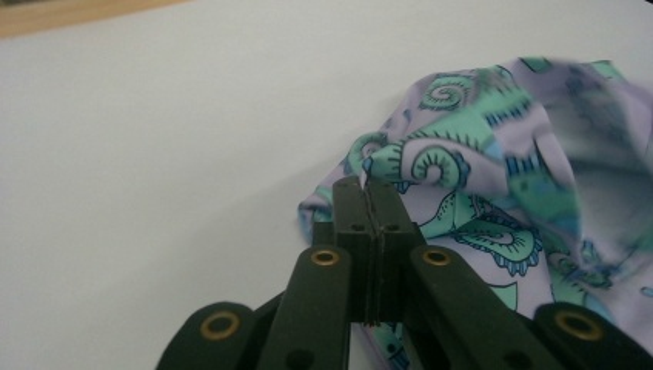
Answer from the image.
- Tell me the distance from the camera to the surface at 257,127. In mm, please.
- 217 millimetres
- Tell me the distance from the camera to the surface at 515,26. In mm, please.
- 321 millimetres
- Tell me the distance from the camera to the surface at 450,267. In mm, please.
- 69 millimetres
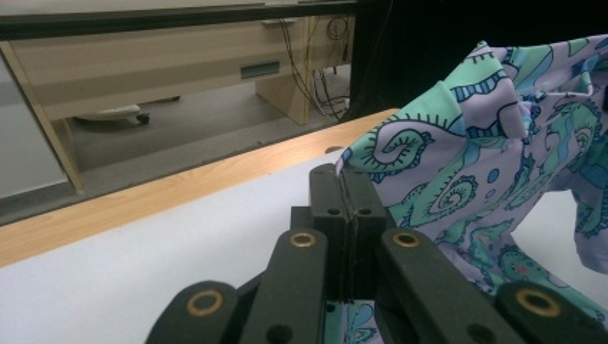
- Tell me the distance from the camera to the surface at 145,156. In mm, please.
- 1509 millimetres
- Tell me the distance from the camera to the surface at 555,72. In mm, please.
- 165 millimetres
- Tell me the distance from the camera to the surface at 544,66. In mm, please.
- 161 millimetres
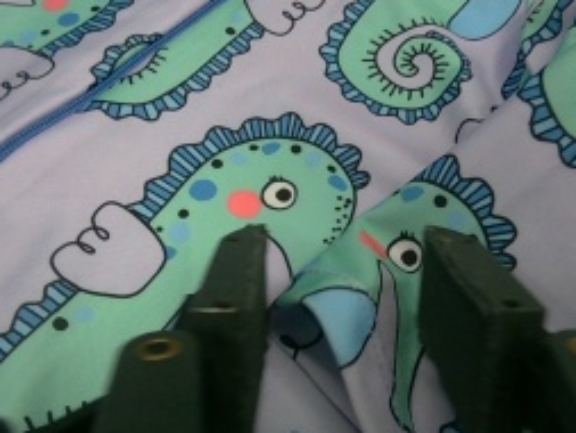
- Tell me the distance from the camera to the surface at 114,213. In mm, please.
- 121 millimetres
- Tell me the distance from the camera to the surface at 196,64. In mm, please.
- 143 millimetres
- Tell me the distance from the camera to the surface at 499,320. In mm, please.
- 63 millimetres
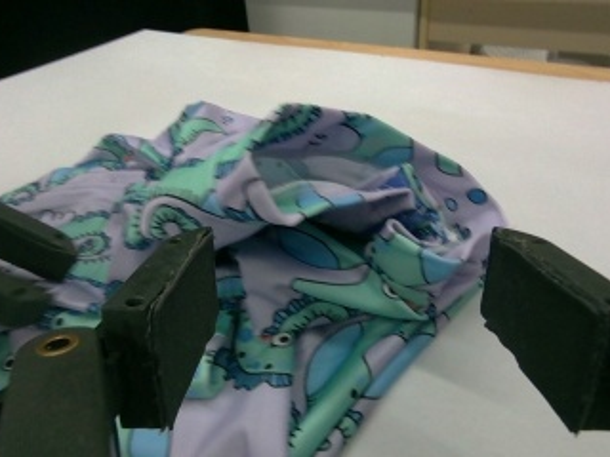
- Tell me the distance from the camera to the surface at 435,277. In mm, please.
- 157 millimetres
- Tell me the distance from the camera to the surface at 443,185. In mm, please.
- 188 millimetres
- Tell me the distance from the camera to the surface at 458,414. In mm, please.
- 140 millimetres
